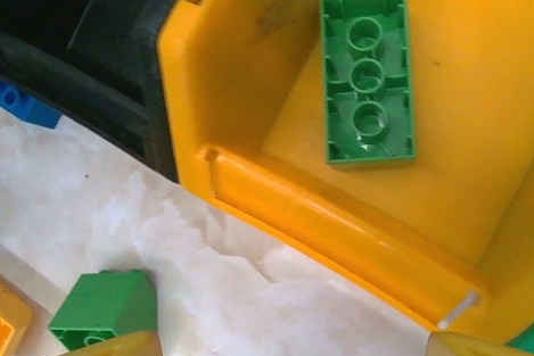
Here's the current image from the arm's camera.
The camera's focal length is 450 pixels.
Working right-to-left across the frame, which of the green brick at 111,305 and the blue lego at 3,94 gets handled last, the green brick at 111,305 or the blue lego at 3,94? Format: JSON
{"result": "the blue lego"}
Suppose a hand presses on the camera-view right side of the green brick at 111,305 and shoves it sideways; will the green brick at 111,305 go toward the gripper or away from the gripper? Format: JSON
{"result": "away from the gripper"}
